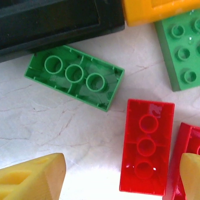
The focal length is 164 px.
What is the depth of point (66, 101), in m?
0.135
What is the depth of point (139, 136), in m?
0.115
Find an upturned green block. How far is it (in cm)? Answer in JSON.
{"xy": [76, 76], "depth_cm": 13.0}
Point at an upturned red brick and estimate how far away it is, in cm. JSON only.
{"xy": [146, 145], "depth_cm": 11.5}
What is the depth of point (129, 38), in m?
0.134
